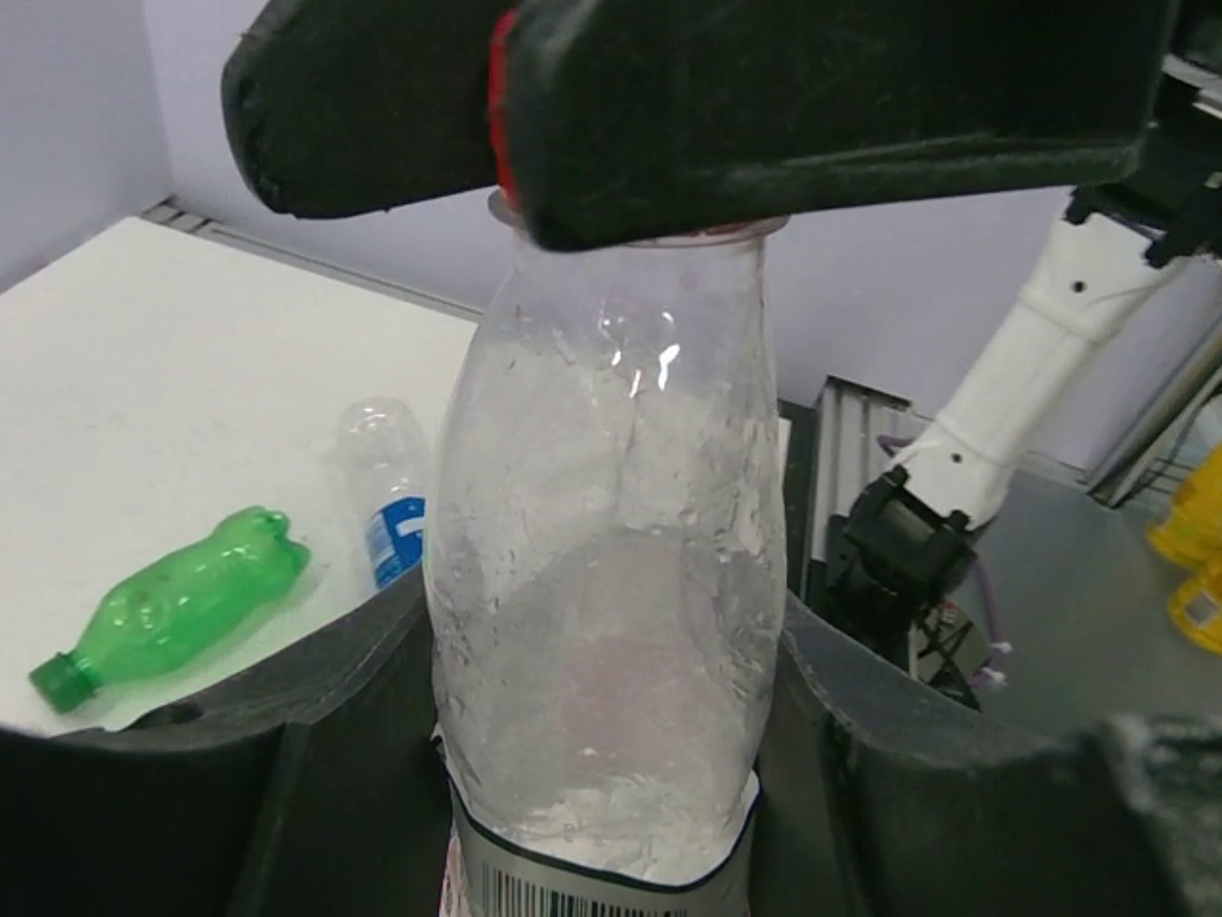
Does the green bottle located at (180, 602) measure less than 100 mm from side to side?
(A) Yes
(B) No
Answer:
(A)
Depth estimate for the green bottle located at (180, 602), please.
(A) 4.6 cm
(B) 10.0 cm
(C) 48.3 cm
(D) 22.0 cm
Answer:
(C)
